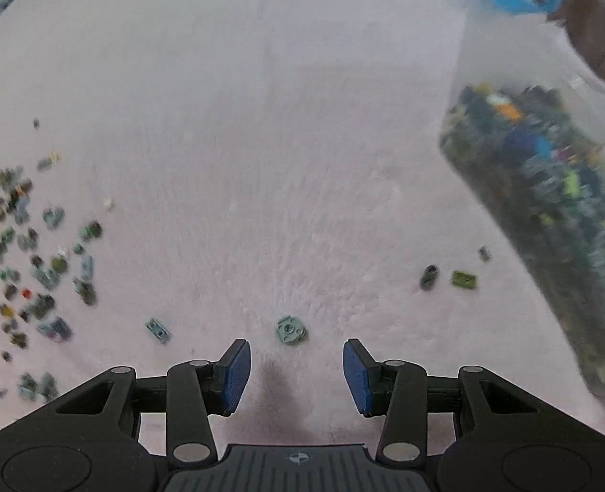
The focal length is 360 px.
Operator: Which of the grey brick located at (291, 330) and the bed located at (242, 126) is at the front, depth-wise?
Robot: the grey brick
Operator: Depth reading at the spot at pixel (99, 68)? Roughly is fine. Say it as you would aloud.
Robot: thirty-five centimetres
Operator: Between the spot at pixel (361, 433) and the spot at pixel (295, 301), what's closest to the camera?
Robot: the spot at pixel (361, 433)
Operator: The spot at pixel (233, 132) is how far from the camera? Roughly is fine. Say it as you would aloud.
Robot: twenty-nine centimetres
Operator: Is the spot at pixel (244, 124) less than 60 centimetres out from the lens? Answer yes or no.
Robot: yes
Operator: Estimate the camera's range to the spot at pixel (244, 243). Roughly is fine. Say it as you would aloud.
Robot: twenty-four centimetres
